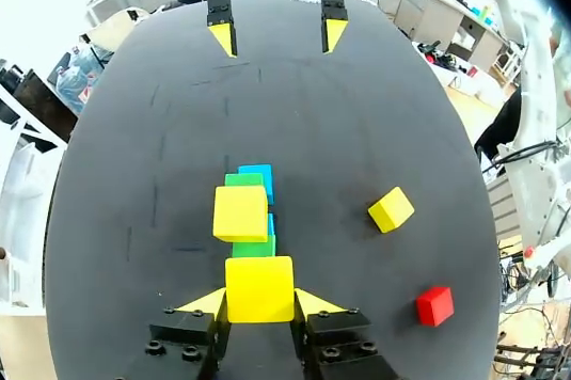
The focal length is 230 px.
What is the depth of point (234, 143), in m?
0.249
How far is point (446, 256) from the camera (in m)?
0.190
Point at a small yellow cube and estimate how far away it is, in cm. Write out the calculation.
Pixel: (259, 289)
Opposite edges: (225, 289), (295, 289)
Size in the image = 295 - 225 = 70 px
Actual size: about 3.5 cm
Depth = focal length * actual size / size in the image = 230 * 3.5 / 70 = 11.5 cm
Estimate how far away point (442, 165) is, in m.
0.224
